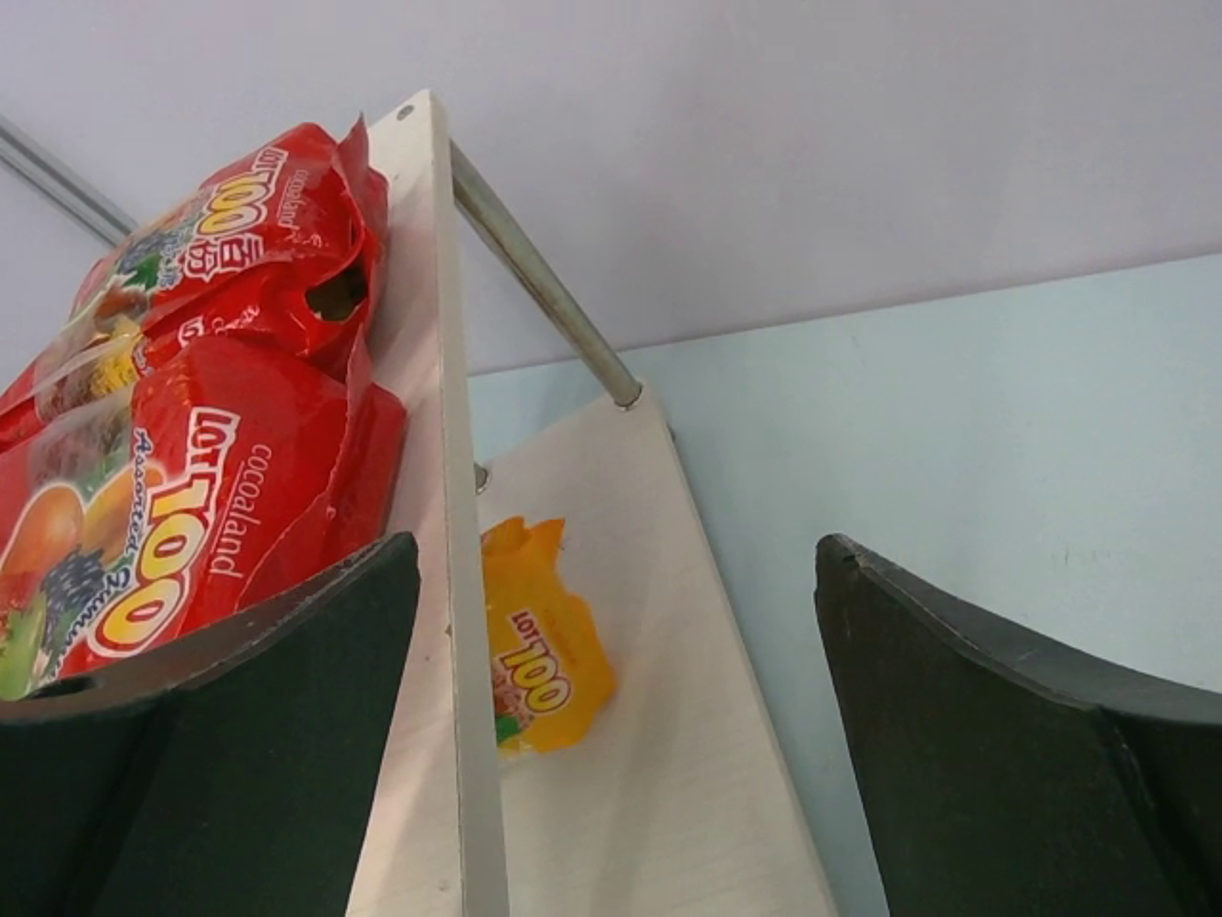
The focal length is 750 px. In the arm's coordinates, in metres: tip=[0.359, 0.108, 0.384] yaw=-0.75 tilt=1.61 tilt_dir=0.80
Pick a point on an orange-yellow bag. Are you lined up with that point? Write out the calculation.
Orange-yellow bag: at (554, 679)
Spot straight below the gripper: (957, 896)
Offset right in the picture ≈ -0.176 m
Offset up in the picture ≈ 0.112 m
Picture right, in the arm's axes = (cos(yaw), sin(yaw)) = (cos(-0.75), sin(-0.75)) = (0.732, -0.682)
Picture up, in the arm's axes = (-sin(yaw), cos(yaw)) = (0.682, 0.732)
Move = offset right × picture right + offset up × picture up = -0.176 × (0.732, -0.682) + 0.112 × (0.682, 0.732) = (-0.052, 0.202) m
New position = tip + move = (0.359, 0.108) + (-0.052, 0.202) = (0.307, 0.310) m
Distance to move = √((-0.052)² + 0.202²) = 0.209 m
Lined up (within 0.02 m)? 0.209 ≥ 0.02, so no
